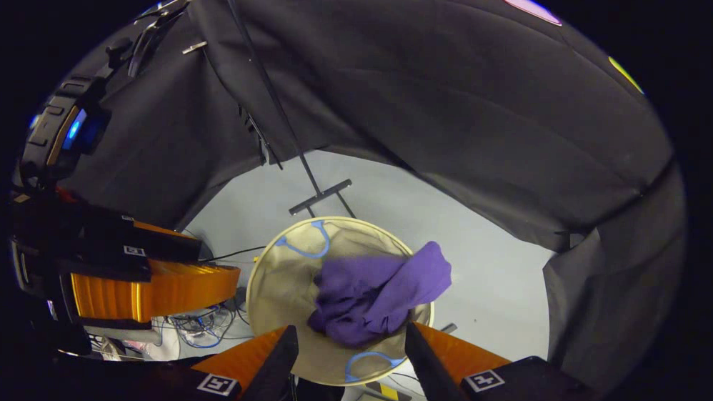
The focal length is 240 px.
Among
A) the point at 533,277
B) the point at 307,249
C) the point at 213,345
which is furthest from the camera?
the point at 533,277

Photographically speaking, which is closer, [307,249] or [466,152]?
[307,249]

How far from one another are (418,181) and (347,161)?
35.5cm

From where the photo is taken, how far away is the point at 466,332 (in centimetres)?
67.6

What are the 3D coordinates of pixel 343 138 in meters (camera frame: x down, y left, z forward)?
(-0.327, 0.058, 1.014)

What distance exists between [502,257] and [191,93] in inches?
63.64

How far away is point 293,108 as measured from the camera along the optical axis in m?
0.927

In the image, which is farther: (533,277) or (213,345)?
(533,277)

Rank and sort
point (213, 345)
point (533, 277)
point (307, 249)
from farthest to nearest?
point (533, 277) > point (213, 345) > point (307, 249)

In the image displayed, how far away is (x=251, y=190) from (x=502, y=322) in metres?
1.393

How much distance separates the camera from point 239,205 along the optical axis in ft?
3.460

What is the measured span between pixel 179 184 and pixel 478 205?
1464 millimetres

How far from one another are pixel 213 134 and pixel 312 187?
595 millimetres

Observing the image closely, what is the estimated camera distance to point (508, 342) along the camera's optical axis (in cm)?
62.3

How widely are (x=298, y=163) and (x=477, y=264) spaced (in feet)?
3.340

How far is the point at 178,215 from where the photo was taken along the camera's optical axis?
39.31 inches

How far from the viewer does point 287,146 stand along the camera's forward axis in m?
1.115

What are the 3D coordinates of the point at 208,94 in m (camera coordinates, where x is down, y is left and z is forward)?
(-0.573, 0.645, 0.757)

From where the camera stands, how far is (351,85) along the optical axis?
70.6 centimetres

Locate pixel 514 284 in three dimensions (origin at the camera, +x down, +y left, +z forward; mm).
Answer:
(392, -714, 768)

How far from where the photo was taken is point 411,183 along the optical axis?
1.026 m

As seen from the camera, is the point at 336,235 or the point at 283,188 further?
the point at 283,188

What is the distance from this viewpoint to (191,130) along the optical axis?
0.820 m
